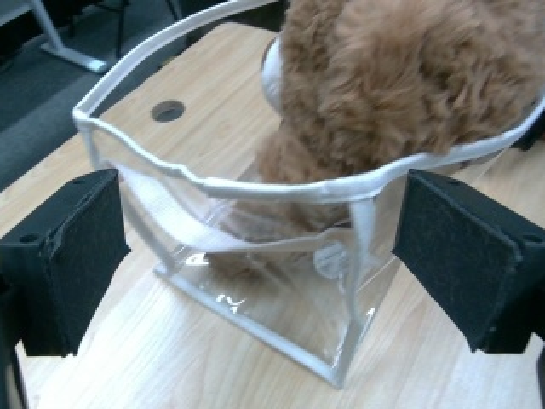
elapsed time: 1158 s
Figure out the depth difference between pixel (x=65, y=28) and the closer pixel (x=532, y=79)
187.6 cm
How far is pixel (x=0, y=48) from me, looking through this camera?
184.4 cm
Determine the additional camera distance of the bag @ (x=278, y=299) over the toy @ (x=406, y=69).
20.5 cm
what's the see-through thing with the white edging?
it's a clear plastic bag or pouch with white trim.
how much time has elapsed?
1158 seconds
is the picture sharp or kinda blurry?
it's a bit soft and grainy, but clear enough to make things out.
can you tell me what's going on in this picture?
a gripper with two dark jaws is around an open clear bag with white trim, with a fluffy brown plush toy in it, on a light wood table.
